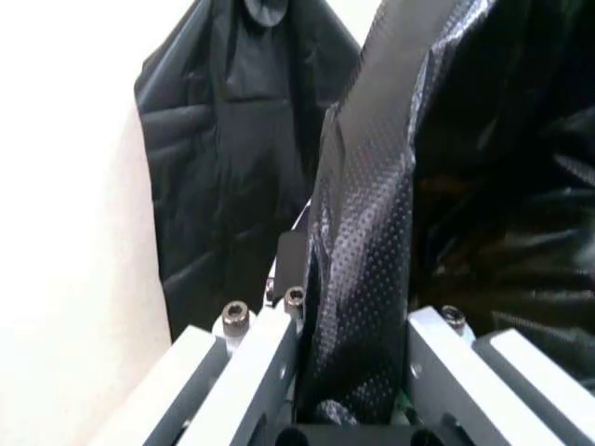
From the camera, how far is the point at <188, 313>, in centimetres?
approximately 32.9 cm
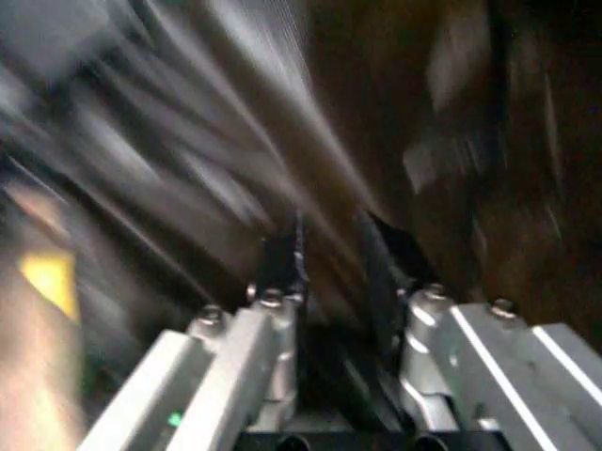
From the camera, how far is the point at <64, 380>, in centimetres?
approximately 42.5 cm
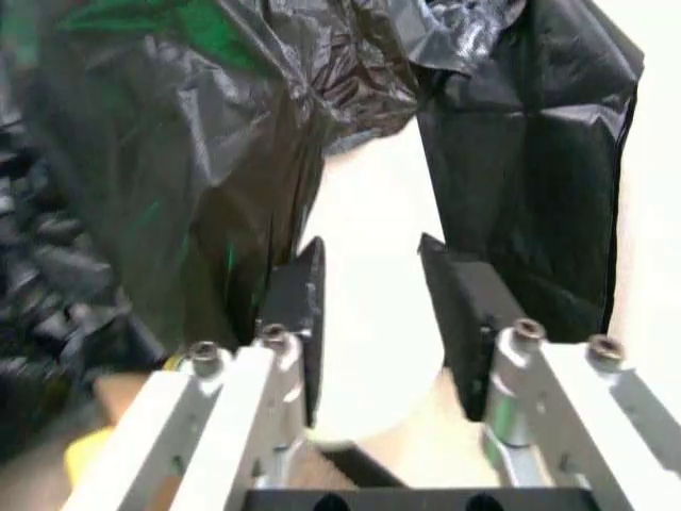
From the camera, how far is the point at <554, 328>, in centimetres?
approximately 31.1 cm
